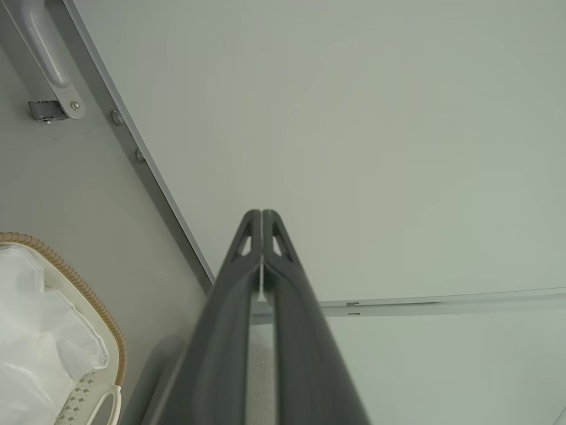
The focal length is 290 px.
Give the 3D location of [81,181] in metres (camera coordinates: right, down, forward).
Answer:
(-0.412, -0.063, 0.544)

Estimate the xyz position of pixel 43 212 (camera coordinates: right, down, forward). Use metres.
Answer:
(-0.422, 0.001, 0.462)

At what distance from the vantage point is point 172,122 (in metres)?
0.594

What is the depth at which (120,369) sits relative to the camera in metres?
0.417

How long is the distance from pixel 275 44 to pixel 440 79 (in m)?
0.285

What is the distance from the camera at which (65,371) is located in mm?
402

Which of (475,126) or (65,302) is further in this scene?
(475,126)

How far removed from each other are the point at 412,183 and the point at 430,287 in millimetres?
342

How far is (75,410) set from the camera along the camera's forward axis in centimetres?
38.4

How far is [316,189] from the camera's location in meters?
0.660

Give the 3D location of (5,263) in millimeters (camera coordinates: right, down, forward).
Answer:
(-324, 61, 299)

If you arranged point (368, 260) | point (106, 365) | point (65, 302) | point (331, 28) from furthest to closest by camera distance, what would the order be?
point (368, 260) > point (331, 28) > point (106, 365) > point (65, 302)

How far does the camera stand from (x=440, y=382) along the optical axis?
105.7 centimetres

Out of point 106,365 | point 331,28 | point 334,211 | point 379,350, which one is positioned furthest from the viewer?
point 379,350

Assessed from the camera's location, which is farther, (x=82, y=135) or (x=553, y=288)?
(x=553, y=288)

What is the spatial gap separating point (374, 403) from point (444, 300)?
642 mm

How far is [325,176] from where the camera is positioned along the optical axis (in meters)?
0.637

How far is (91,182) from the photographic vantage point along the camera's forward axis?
0.570 metres

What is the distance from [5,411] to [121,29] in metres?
0.621

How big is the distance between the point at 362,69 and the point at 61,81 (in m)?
0.515

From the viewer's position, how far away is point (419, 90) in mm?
510

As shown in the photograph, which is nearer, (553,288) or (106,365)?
(106,365)

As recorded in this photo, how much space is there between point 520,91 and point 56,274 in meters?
0.755
